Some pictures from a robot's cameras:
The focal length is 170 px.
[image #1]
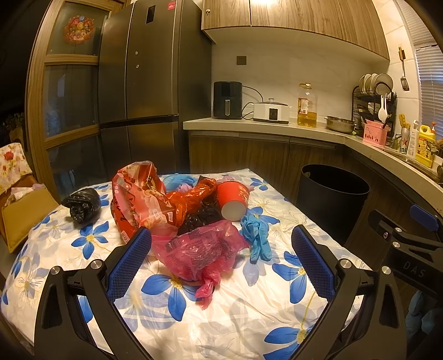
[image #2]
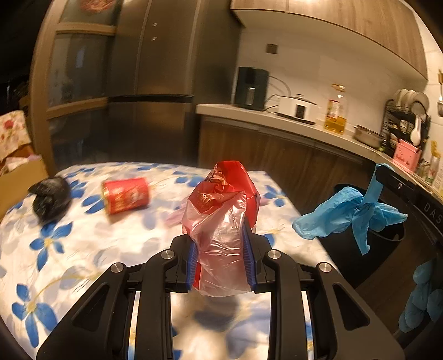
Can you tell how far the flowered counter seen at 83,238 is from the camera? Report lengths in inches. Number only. 7.8
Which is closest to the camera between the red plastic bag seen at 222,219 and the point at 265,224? red plastic bag seen at 222,219
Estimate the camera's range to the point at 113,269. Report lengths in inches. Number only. 2.4
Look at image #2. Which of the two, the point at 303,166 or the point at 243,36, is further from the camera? point at 243,36
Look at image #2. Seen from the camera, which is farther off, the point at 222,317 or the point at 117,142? point at 117,142
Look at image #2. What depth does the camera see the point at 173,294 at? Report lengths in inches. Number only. 6.6
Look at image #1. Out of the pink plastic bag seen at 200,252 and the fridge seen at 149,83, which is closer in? pink plastic bag
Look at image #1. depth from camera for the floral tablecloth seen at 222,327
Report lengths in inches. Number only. 6.2
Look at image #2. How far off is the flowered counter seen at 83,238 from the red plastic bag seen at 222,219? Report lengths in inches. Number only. 9.8
